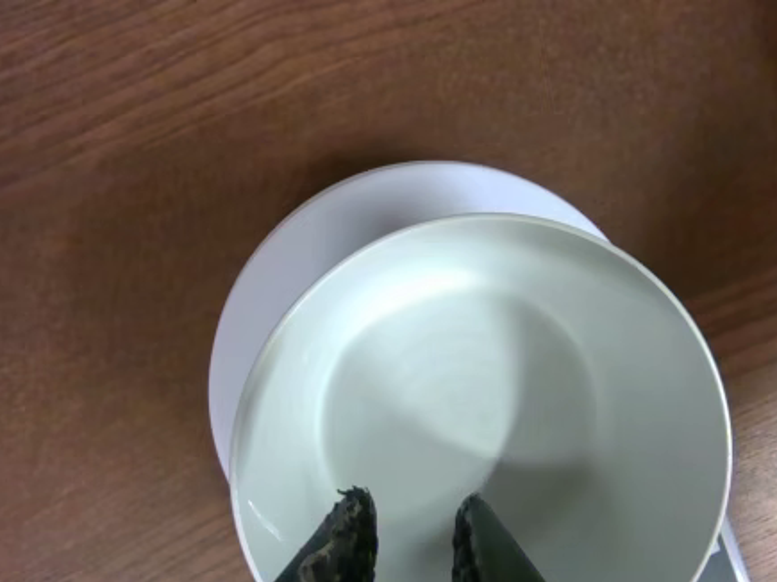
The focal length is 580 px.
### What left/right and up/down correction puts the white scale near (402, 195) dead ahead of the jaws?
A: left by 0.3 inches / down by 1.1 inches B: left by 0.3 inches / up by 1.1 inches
B: left by 0.3 inches / up by 1.1 inches

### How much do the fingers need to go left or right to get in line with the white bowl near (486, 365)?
Right by 0.8 inches.

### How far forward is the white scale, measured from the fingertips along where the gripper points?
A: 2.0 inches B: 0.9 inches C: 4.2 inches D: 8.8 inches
C: 4.2 inches

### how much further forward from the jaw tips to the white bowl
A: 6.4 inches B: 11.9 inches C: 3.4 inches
C: 3.4 inches

